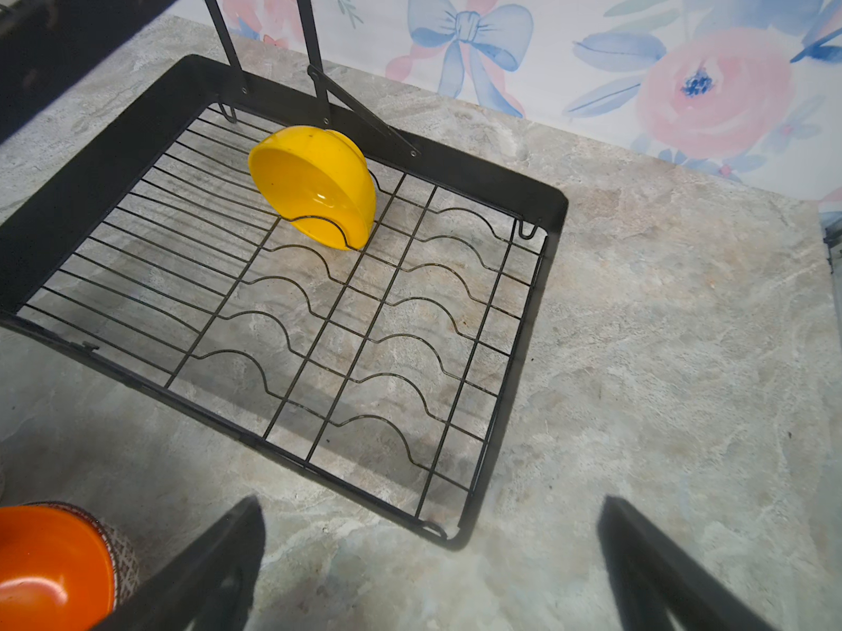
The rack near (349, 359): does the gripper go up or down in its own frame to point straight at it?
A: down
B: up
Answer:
A: down
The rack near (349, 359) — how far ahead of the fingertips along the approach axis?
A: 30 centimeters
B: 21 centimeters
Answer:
B: 21 centimeters
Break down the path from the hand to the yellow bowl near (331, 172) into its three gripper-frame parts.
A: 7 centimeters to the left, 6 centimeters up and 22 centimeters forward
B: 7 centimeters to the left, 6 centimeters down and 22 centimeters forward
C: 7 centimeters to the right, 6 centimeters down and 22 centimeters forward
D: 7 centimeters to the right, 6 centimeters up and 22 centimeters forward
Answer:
A: 7 centimeters to the left, 6 centimeters up and 22 centimeters forward
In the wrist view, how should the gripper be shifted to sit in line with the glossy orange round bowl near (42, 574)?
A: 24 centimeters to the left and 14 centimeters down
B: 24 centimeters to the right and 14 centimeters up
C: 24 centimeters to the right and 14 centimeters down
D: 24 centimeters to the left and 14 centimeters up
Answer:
A: 24 centimeters to the left and 14 centimeters down
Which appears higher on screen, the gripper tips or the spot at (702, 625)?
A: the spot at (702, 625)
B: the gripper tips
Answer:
B: the gripper tips
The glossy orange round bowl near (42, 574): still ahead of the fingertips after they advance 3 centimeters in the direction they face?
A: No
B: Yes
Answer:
B: Yes
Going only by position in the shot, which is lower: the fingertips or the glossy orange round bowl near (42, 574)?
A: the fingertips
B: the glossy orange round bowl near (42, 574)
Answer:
B: the glossy orange round bowl near (42, 574)
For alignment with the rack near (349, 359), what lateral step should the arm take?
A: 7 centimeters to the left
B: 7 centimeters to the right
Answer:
A: 7 centimeters to the left
